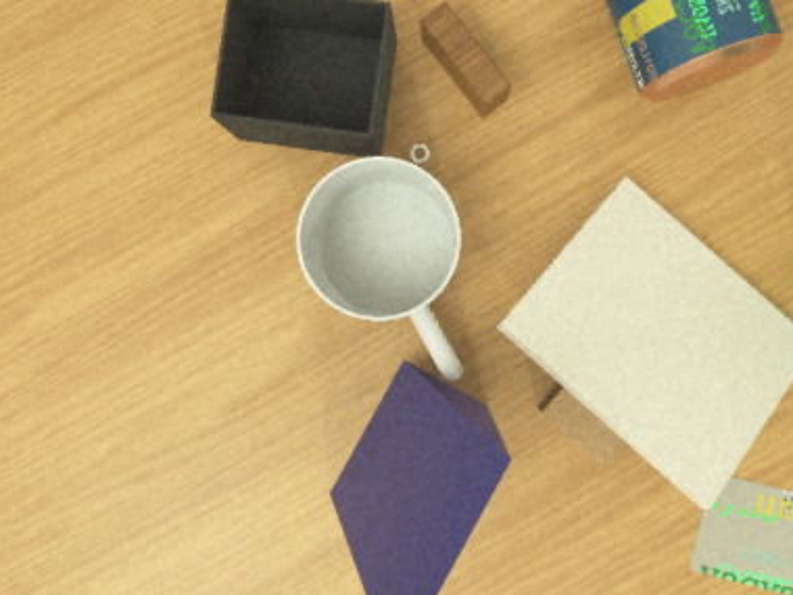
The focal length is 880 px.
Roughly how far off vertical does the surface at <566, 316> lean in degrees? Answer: about 69 deg
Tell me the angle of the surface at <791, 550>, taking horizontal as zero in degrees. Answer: about 0 deg
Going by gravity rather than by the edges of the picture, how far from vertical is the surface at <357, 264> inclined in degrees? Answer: about 90 deg
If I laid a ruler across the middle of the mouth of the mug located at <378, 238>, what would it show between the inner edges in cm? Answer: about 7.4 cm
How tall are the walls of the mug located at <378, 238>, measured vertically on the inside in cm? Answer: about 6.2 cm
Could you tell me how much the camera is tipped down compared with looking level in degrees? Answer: about 87 deg
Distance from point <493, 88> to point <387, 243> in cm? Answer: about 10.0 cm
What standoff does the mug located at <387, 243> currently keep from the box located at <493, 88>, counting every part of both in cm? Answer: about 4.9 cm
